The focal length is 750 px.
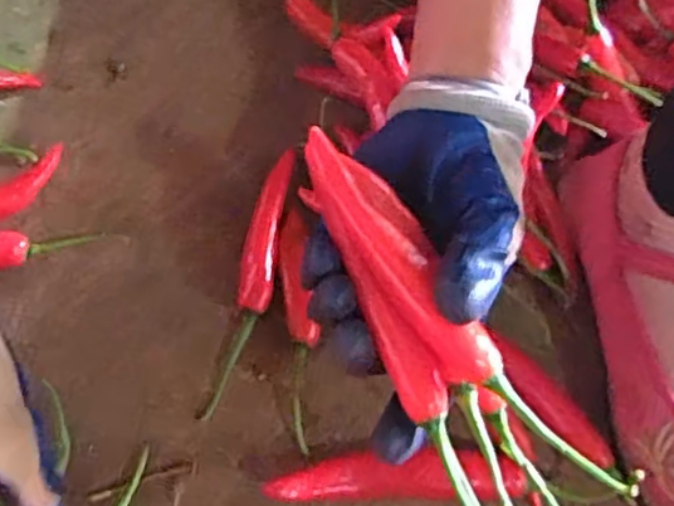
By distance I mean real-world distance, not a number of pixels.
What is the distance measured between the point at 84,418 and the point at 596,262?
0.286 meters

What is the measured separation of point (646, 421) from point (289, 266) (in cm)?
19.9

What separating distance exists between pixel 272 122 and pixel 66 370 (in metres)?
0.198

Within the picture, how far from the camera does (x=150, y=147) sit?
468 mm

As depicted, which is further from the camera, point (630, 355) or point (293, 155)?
point (293, 155)

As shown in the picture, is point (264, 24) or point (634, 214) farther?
point (264, 24)

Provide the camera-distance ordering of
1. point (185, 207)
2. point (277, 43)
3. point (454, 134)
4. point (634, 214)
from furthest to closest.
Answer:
point (277, 43) > point (185, 207) > point (634, 214) > point (454, 134)

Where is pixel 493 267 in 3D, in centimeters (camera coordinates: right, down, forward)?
(5.8, 0.5, 28.2)

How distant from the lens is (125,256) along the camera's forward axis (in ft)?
1.418

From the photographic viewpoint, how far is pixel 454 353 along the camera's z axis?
28.8 cm

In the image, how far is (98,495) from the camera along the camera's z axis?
0.369 metres

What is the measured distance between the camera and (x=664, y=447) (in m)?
0.372

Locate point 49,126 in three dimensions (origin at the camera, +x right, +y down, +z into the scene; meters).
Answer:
(-0.185, -0.081, 0.467)

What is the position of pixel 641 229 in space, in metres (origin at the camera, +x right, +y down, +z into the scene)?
(0.152, -0.012, 0.385)

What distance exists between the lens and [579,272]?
42.6 centimetres

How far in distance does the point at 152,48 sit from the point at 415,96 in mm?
236

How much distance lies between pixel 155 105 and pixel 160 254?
0.112 metres

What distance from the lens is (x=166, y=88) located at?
493mm

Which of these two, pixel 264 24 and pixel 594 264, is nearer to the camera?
pixel 594 264

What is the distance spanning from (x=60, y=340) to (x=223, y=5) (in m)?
0.268

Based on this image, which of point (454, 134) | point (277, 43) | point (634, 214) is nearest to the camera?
point (454, 134)

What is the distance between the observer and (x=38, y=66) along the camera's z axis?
495 millimetres

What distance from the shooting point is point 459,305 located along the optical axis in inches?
10.64
